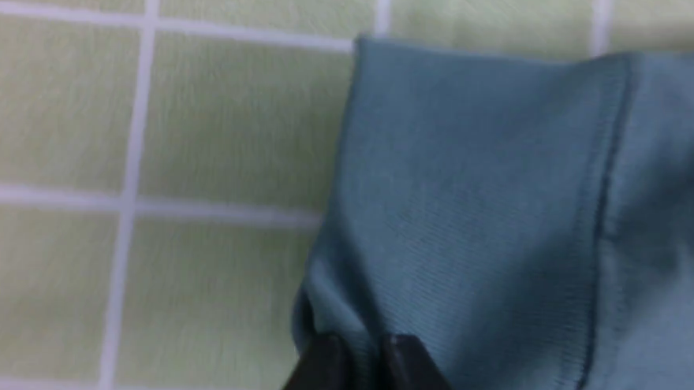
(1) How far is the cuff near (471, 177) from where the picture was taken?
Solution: about 13.7 centimeters
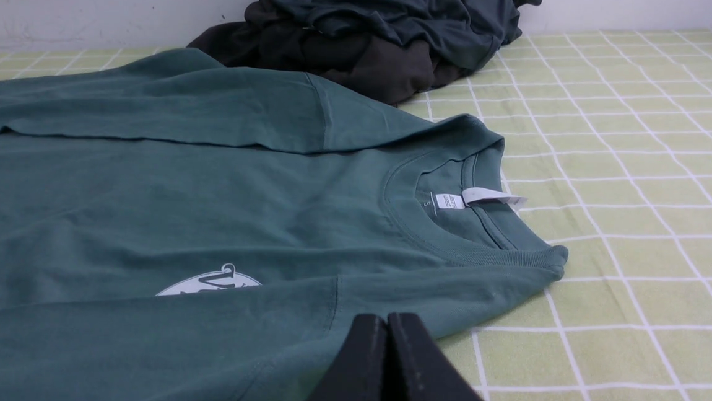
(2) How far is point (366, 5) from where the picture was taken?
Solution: about 54.1 centimeters
